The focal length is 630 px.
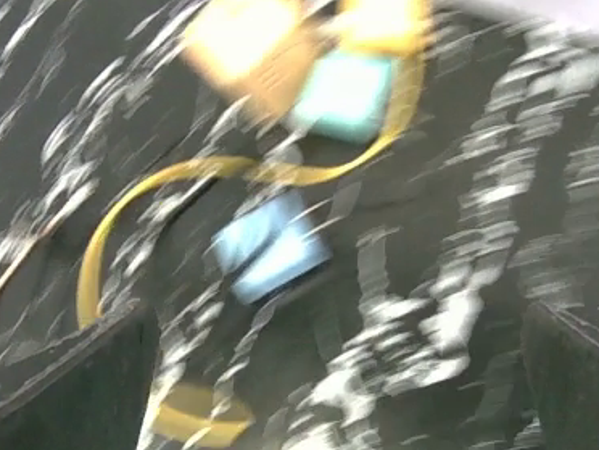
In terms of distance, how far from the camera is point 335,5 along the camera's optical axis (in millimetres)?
417

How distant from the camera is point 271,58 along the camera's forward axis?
353 millimetres

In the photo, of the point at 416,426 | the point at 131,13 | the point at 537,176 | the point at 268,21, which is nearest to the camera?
the point at 416,426

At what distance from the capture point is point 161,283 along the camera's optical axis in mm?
387

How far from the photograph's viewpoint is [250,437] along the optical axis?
1.095 ft

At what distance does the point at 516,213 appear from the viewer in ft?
1.072

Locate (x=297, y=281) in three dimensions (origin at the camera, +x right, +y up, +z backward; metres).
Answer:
(-0.001, -0.032, -0.357)

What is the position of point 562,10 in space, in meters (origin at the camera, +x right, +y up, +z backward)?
(0.153, 0.124, -0.356)

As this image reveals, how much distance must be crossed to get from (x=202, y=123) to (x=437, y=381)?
0.735 ft

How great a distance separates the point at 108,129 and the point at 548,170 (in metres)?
0.291

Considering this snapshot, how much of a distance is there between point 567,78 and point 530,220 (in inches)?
3.45

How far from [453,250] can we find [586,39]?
14.6 cm

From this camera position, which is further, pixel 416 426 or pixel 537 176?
pixel 537 176

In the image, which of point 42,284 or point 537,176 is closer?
point 537,176

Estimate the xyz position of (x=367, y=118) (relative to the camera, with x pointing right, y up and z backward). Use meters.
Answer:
(0.039, 0.060, -0.355)

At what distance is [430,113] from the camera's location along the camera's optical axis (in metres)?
0.365

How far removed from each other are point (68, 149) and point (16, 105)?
0.230 feet

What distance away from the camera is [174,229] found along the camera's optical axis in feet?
1.303

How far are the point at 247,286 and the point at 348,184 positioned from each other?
8.4 centimetres

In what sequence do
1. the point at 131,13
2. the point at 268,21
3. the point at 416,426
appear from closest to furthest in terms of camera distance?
the point at 416,426
the point at 268,21
the point at 131,13

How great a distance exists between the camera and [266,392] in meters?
0.340

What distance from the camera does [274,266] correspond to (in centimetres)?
33.5

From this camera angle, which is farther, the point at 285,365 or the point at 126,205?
the point at 126,205
